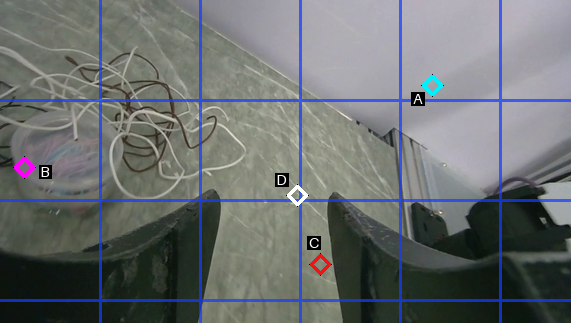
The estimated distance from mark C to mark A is 40.0 cm.
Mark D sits 34.3 cm from the camera.
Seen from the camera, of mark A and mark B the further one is mark A.
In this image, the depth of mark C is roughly 30.3 cm.
